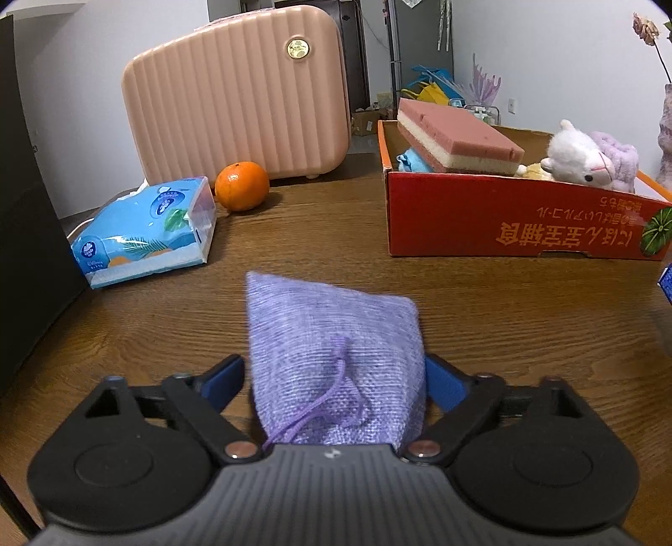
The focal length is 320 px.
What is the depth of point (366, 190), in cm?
35.6
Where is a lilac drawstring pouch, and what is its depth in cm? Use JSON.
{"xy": [337, 359], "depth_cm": 11.9}
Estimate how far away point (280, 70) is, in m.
0.30
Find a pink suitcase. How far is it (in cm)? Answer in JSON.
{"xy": [255, 87], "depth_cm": 31.3}
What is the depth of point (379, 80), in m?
3.75
